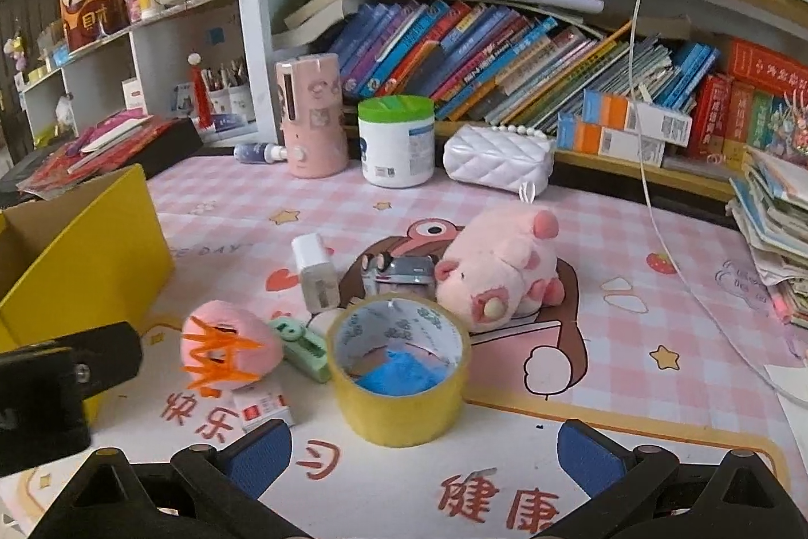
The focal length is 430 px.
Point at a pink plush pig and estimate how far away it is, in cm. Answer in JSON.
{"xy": [502, 273], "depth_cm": 28.7}
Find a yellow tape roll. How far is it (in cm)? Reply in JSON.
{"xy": [399, 367], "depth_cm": 26.0}
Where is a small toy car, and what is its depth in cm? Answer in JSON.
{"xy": [405, 276], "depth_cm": 29.1}
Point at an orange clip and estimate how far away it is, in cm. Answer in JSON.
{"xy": [228, 350], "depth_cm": 22.2}
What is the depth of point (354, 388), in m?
0.226
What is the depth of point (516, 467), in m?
0.231
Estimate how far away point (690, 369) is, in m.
0.279
